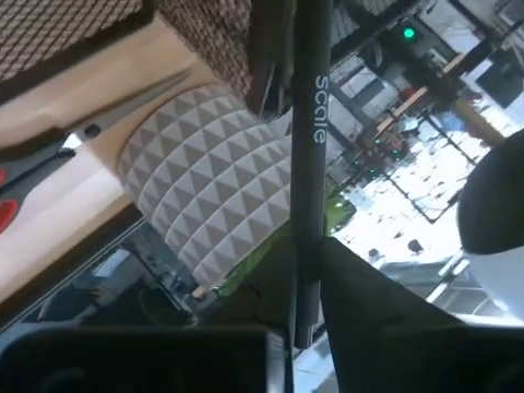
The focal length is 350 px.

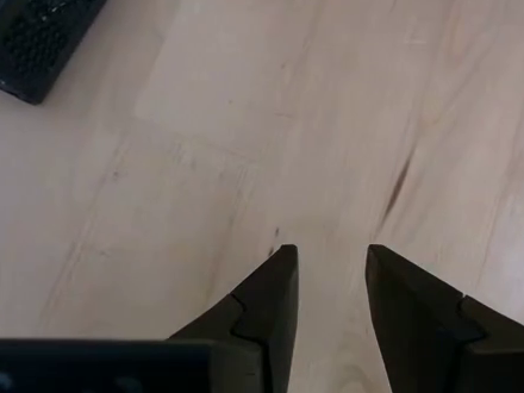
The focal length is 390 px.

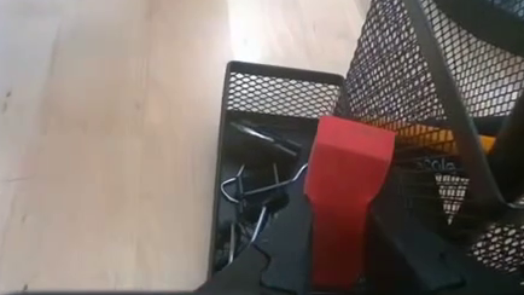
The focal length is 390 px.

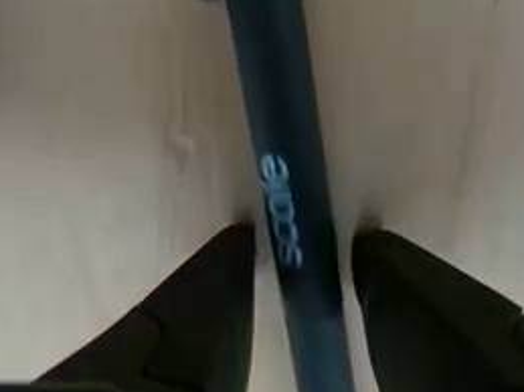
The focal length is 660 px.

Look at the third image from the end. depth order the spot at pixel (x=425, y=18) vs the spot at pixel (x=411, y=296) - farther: spot at pixel (x=425, y=18)
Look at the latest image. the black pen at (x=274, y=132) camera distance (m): 0.09
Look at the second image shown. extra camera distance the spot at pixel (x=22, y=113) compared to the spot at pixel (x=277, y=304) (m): 0.06
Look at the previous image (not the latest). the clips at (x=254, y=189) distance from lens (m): 0.17
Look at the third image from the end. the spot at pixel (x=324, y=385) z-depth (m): 0.13
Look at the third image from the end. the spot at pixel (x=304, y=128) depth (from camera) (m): 0.14
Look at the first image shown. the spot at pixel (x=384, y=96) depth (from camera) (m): 3.02
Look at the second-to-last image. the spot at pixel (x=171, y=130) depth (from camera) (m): 0.19
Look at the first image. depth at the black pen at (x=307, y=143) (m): 0.10
